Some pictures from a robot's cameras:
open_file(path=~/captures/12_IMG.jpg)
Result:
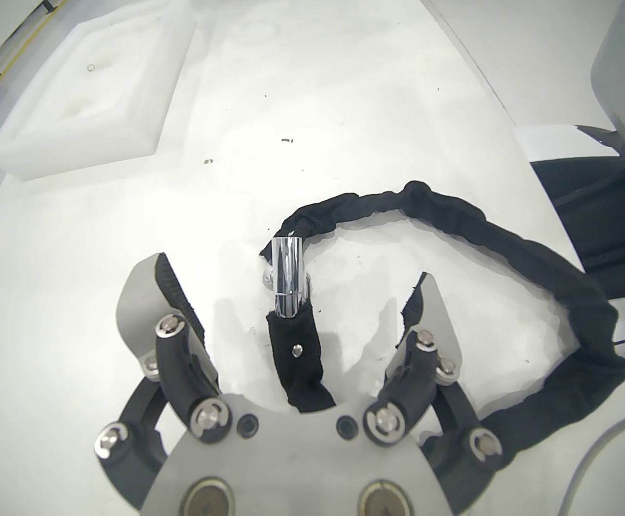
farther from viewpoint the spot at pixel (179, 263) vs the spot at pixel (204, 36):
the spot at pixel (204, 36)
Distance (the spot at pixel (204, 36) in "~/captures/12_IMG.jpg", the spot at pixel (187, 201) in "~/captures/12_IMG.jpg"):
0.305 m
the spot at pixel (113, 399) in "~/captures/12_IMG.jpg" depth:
0.159 m
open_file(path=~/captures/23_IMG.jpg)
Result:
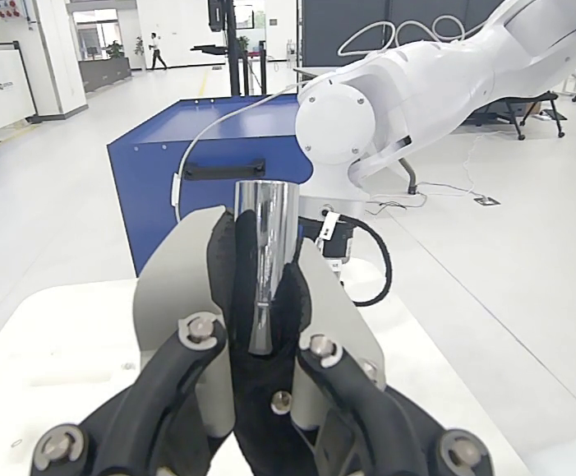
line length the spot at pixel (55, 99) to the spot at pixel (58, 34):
0.875 m
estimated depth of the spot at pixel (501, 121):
4.584 m
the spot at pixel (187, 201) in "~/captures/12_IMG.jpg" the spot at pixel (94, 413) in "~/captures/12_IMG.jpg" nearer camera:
the spot at pixel (94, 413) in "~/captures/12_IMG.jpg"
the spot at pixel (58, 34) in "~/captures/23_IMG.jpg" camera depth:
5.208 m
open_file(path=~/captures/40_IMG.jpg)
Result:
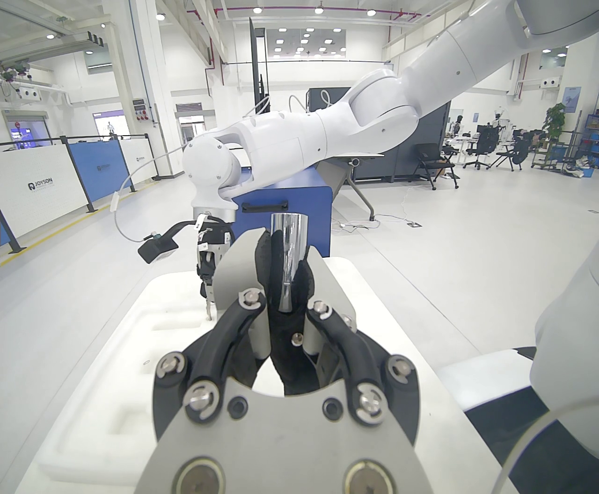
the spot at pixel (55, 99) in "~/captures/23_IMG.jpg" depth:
5.431 m
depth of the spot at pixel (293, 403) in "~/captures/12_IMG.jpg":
0.138 m
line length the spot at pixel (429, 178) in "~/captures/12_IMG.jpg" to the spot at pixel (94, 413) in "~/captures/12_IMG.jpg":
0.319 m
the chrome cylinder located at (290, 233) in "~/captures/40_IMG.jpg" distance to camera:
0.125 m
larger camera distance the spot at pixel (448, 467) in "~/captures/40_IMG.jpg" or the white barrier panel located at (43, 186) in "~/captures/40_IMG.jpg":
the white barrier panel located at (43, 186) in "~/captures/40_IMG.jpg"
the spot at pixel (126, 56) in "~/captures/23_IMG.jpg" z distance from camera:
6.830 m
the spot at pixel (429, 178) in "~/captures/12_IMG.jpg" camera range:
0.195 m
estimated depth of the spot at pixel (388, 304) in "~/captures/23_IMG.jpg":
0.592 m
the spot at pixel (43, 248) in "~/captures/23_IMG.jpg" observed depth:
2.097 m
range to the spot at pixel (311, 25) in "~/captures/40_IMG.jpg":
5.514 m
